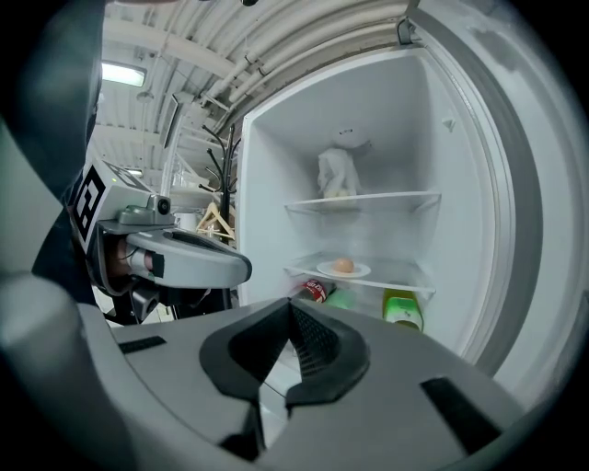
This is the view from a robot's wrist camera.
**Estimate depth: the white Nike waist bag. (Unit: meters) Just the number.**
Not found.

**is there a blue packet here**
No.

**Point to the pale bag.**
(338,173)

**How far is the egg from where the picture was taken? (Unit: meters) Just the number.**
0.364

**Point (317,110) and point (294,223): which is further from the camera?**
point (294,223)

